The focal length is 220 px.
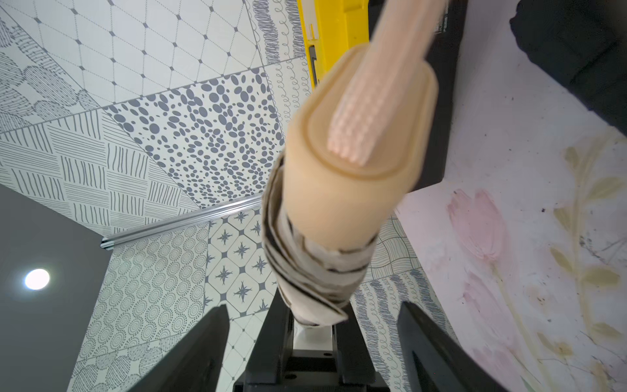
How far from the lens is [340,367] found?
0.407 feet

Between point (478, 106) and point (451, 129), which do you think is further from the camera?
point (451, 129)

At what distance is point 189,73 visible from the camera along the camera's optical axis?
435mm

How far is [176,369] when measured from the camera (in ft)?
0.205

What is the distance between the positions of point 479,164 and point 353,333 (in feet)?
0.939

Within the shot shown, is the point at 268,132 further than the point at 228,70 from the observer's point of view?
Yes

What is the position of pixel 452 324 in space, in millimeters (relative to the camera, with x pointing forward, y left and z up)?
(475, -308, -269)

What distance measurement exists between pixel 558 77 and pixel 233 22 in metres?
0.438

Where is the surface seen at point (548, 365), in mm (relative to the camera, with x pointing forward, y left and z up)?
(270, -294, -200)

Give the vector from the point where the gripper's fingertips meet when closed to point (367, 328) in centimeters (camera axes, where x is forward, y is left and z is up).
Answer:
(44.5, -13.9, -26.2)

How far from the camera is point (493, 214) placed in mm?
294

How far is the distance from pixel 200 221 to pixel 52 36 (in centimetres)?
52.9

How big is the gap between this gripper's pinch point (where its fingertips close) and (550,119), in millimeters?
276

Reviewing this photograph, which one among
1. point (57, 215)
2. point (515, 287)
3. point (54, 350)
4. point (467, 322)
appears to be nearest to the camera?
point (515, 287)

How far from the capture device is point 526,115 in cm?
22.5

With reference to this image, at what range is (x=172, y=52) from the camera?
0.401 meters

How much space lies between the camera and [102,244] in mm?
732

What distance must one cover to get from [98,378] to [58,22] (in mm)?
727

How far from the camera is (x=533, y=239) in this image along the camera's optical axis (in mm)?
250

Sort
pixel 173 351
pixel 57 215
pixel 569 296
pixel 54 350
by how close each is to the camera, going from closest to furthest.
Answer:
pixel 173 351 → pixel 569 296 → pixel 54 350 → pixel 57 215

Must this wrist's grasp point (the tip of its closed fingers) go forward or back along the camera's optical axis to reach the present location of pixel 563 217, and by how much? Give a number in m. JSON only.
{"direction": "forward", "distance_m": 0.120}

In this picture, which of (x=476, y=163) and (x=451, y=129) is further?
(x=451, y=129)

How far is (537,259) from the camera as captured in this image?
25.1 cm

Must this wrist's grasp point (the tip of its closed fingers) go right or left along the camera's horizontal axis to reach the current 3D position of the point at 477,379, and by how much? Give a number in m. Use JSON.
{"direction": "right", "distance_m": 0.043}

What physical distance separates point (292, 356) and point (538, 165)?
0.958 feet

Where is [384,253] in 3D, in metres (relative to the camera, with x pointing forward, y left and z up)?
(0.636, -0.214, -0.165)

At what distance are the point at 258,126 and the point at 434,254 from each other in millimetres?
501
